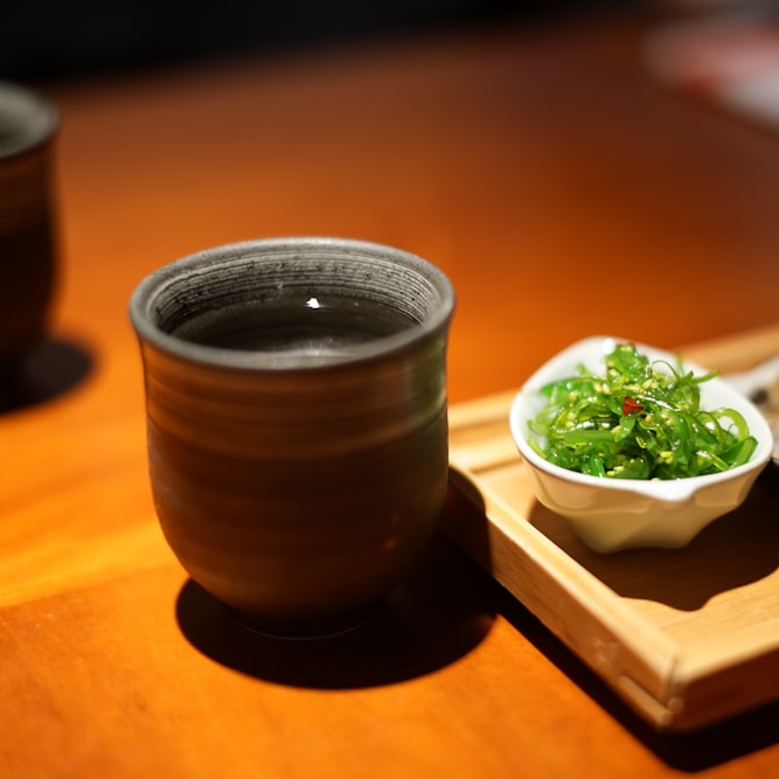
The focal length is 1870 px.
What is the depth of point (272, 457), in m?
0.467
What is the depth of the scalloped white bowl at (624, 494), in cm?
49.0
